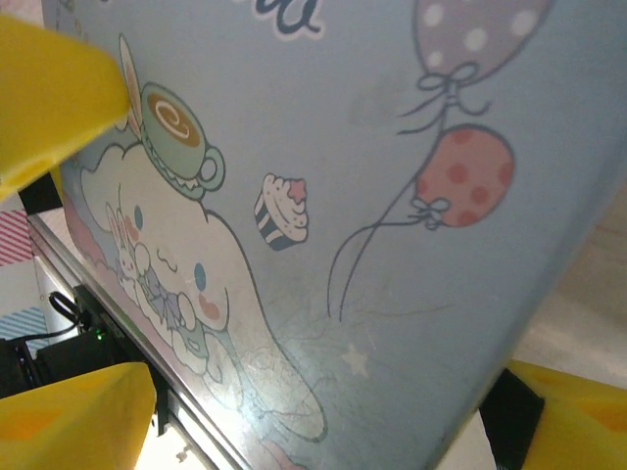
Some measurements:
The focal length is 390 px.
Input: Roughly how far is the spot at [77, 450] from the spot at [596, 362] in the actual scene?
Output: 12.8 cm
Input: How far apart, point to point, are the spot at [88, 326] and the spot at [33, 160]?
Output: 41.0 cm
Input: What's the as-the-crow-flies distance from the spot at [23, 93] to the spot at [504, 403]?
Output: 12.0 cm
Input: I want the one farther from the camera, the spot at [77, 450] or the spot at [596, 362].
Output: the spot at [596, 362]
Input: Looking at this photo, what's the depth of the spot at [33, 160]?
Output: 7.9 cm
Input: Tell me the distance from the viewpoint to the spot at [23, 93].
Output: 7.8 cm
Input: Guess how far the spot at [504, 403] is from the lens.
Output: 8.3 cm
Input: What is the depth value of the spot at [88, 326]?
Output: 42.5 cm
